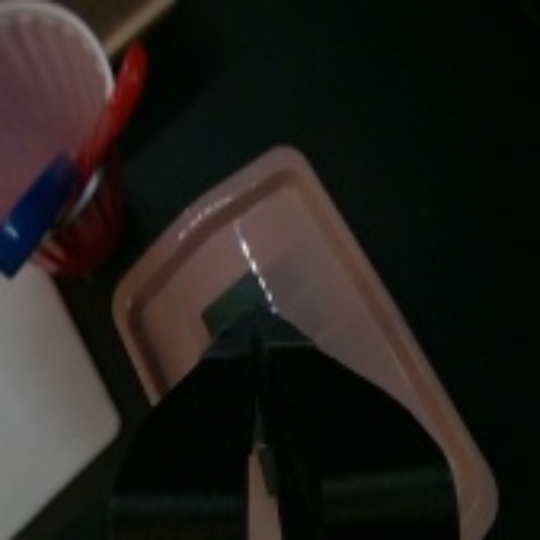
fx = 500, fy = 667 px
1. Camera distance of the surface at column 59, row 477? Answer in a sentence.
The surface at column 59, row 477 appears at a camera distance of 293 mm.
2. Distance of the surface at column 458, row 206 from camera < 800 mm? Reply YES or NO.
YES
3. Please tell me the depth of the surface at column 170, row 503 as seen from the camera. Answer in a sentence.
Measured from the camera, the surface at column 170, row 503 is 70 mm away.
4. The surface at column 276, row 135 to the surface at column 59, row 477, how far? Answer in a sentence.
Measured in 3D, the distance from the surface at column 276, row 135 to the surface at column 59, row 477 is 216 mm.
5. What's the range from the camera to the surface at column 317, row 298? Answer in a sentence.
The camera sees the surface at column 317, row 298 at a depth of 319 mm.
